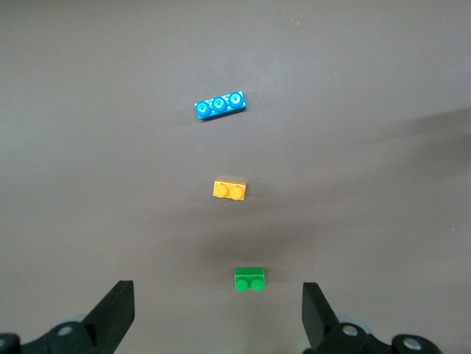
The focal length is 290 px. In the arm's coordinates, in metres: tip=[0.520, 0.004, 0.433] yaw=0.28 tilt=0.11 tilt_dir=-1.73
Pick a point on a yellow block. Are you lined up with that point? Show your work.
Yellow block: at (232, 189)
Spot straight below the gripper: (242, 170)
Error right in the picture ~ -0.018 m
Error up in the picture ~ -0.031 m
Picture right, in the arm's axes = (cos(yaw), sin(yaw)) = (cos(0.28), sin(0.28)) = (0.961, 0.276)
Picture up, in the arm's axes = (-sin(yaw), cos(yaw)) = (-0.276, 0.961)
Move = error right * picture right + error up * picture up = -0.018 * (0.961, 0.276) + (-0.031) * (-0.276, 0.961) = (-0.009, -0.035) m
Target = tip + move = (0.520, 0.004) + (-0.009, -0.035) = (0.511, -0.031) m
Length of the move = sqrt((-0.009)**2 + (-0.035)**2) = 0.036 m
Lined up (within 0.02 m)? 0.036 >= 0.02, so no
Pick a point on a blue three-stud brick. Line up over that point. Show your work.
Blue three-stud brick: at (228, 103)
Spot straight below the gripper: (242, 170)
Error right in the picture ~ -0.024 m
Error up in the picture ~ 0.133 m
Picture right, in the arm's axes = (cos(yaw), sin(yaw)) = (cos(0.28), sin(0.28)) = (0.961, 0.276)
Picture up, in the arm's axes = (-sin(yaw), cos(yaw)) = (-0.276, 0.961)
Move = error right * picture right + error up * picture up = -0.024 * (0.961, 0.276) + 0.133 * (-0.276, 0.961) = (-0.060, 0.121) m
Target = tip + move = (0.520, 0.004) + (-0.060, 0.121) = (0.460, 0.125) m
Length of the move = sqrt((-0.060)**2 + 0.121**2) = 0.135 m
Lined up to begin with (within 0.02 m)? 0.135 >= 0.02, so no
